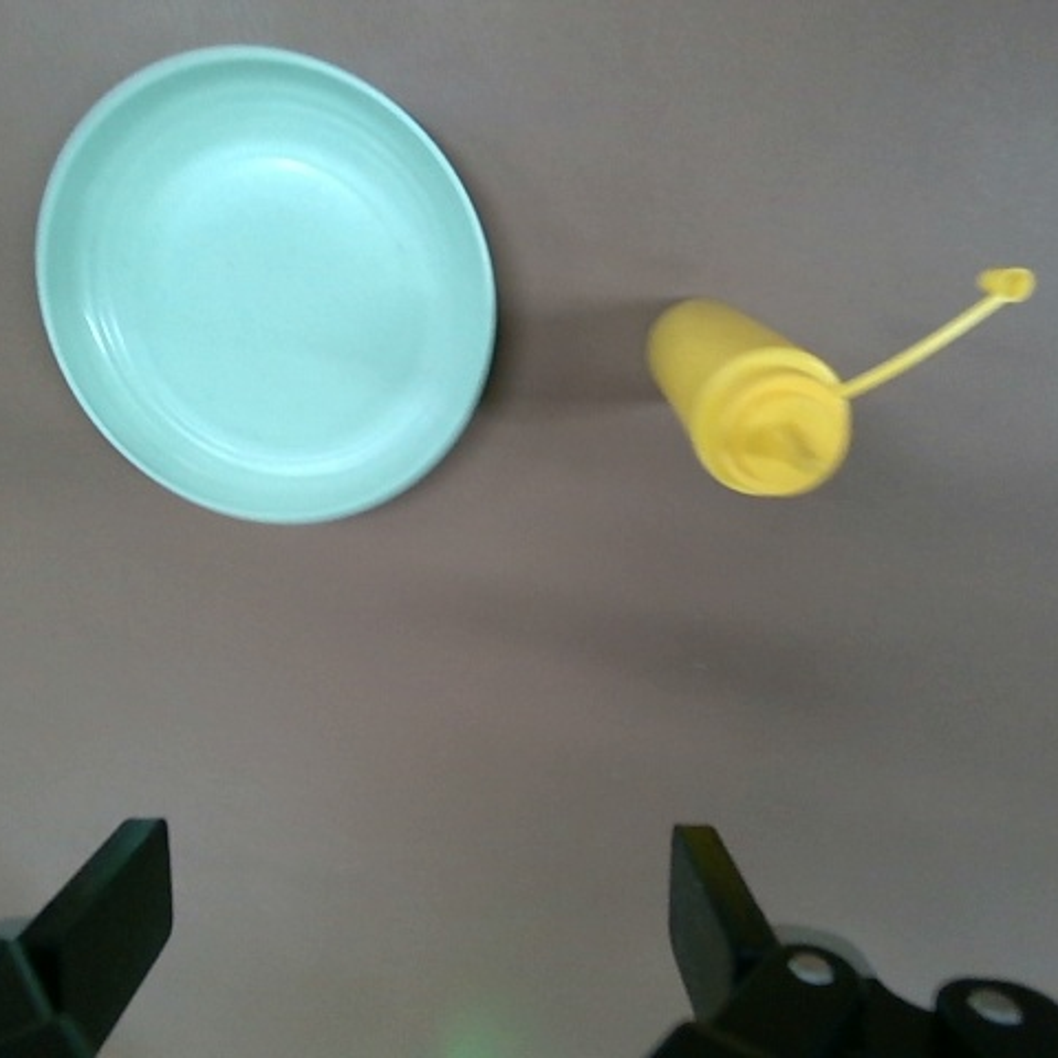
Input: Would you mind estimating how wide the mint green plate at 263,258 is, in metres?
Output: ~0.198 metres
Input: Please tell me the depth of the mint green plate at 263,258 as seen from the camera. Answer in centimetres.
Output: ~38.2 centimetres
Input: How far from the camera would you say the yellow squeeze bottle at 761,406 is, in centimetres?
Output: ~25.5 centimetres
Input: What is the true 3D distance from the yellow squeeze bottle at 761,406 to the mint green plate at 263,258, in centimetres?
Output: ~23.8 centimetres
